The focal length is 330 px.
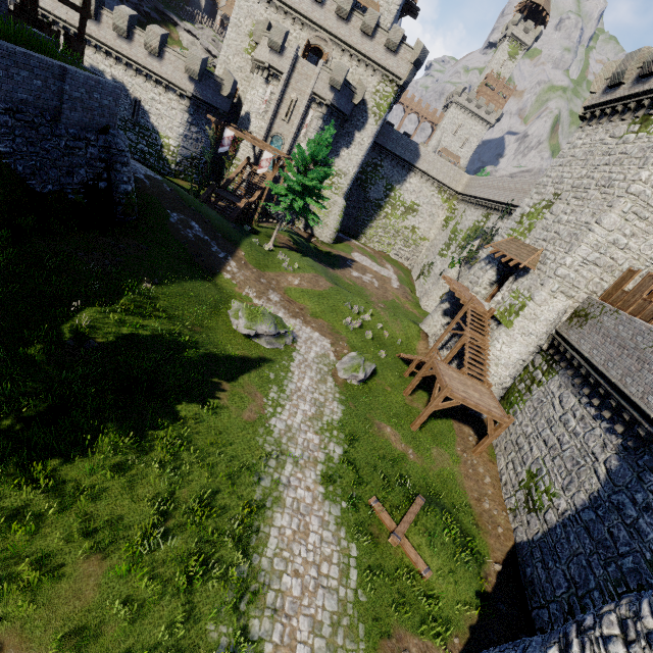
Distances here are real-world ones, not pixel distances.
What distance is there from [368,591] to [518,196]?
114 ft

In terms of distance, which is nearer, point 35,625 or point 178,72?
point 35,625

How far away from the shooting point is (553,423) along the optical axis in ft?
53.0

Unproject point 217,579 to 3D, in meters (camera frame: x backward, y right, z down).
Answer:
(-8.41, -2.80, 6.50)

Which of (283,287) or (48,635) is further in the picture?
(283,287)

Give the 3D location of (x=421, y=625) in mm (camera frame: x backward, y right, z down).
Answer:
(-9883, 2888, 9064)

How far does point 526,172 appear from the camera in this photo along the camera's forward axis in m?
76.3

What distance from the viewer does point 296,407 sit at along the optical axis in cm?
1516

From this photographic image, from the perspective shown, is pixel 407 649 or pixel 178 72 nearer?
pixel 407 649

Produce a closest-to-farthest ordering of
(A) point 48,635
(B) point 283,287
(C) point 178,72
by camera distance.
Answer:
(A) point 48,635 < (B) point 283,287 < (C) point 178,72

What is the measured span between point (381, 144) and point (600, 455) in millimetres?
45733

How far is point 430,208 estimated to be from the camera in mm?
50031

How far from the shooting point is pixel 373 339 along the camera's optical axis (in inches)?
1003

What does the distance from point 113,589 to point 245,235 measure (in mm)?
24717

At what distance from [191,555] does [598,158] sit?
28334mm

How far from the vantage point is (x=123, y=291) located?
14148mm

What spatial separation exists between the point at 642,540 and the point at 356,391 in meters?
12.1

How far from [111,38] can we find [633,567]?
4948cm

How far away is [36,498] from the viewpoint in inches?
314

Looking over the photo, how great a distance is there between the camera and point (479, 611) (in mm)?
11078

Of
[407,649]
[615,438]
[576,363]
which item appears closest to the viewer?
[407,649]

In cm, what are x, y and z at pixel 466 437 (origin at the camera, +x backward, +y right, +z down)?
(-1917, 824, 650)

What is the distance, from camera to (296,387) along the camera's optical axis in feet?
53.8
